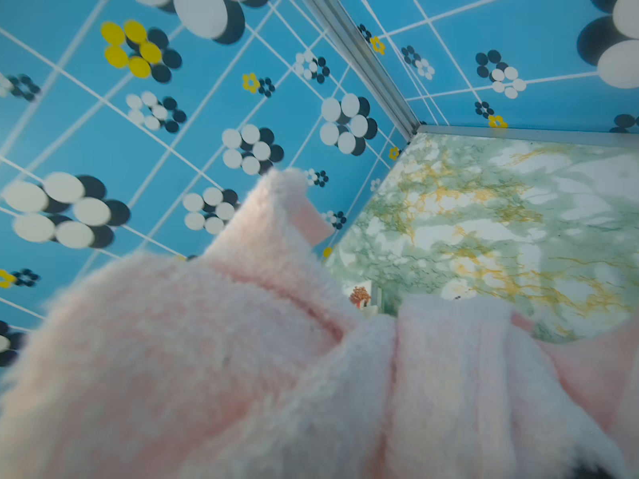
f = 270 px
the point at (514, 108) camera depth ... 38.8 centimeters
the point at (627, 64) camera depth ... 24.3 centimeters
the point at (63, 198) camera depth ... 46.6 centimeters
